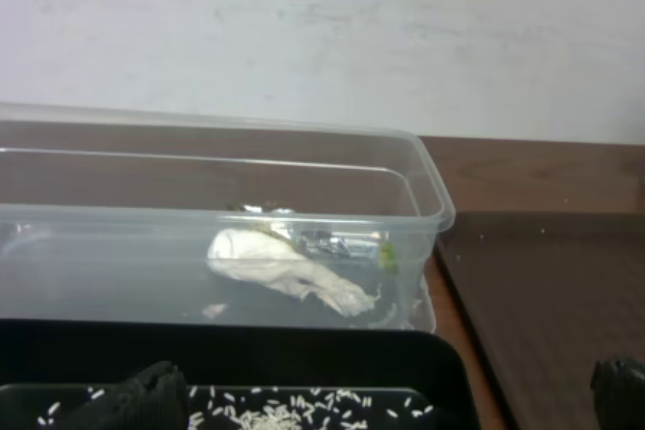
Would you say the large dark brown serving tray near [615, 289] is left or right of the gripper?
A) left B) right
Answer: B
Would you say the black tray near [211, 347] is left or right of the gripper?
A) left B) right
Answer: A
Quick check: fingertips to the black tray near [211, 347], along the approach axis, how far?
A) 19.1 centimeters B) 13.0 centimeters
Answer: B
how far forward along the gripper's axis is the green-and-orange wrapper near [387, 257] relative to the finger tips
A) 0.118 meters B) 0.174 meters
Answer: B
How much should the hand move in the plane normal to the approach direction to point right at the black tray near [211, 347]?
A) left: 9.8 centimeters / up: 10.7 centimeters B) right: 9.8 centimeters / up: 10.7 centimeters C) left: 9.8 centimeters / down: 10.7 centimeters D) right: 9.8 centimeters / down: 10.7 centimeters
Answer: C
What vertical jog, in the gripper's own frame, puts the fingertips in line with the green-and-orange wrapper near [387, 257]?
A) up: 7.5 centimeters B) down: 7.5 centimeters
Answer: B
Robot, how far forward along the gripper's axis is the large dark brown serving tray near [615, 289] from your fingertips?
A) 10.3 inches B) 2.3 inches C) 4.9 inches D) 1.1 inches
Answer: A
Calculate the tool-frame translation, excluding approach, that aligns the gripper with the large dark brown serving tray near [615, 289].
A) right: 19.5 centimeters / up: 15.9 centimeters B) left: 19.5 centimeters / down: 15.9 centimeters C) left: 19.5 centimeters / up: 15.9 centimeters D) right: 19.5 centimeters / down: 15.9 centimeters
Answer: D
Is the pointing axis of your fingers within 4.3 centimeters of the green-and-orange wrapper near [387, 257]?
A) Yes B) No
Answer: B
